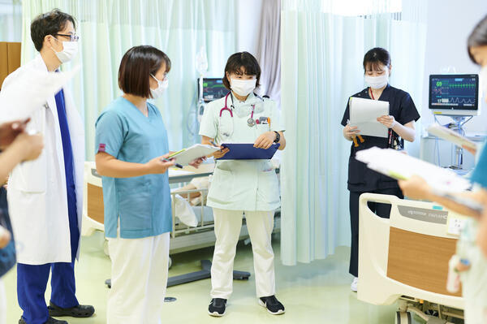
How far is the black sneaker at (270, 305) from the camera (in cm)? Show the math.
Edge pixels: (263, 296), (281, 314)
True span parallel to the image plane ≈ 15.6 cm
Span in pixels = √((281 − 263)² + (314 − 296)²) = 25 px
Focal length ≈ 670 px
Depth = focal length × true span ÷ span in pixels = 670 × 15.6 ÷ 25 = 418.1 cm
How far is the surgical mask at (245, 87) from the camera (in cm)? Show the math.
Edge pixels: (230, 87), (255, 87)
True span parallel to the image plane ≈ 14.7 cm
Span in pixels = 255 − 230 = 25 px
Depth = focal length × true span ÷ span in pixels = 670 × 14.7 ÷ 25 = 394.0 cm
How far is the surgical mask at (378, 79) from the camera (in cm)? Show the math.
Edge pixels: (365, 82), (389, 76)
True span parallel to the image plane ≈ 15.4 cm
Span in pixels = √((389 − 365)² + (82 − 76)²) = 25 px
Depth = focal length × true span ÷ span in pixels = 670 × 15.4 ÷ 25 = 412.7 cm
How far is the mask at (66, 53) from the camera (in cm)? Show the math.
Edge pixels: (55, 52), (77, 52)
True span parallel to the image plane ≈ 12.6 cm
Span in pixels = 77 − 55 = 22 px
Depth = focal length × true span ÷ span in pixels = 670 × 12.6 ÷ 22 = 383.7 cm
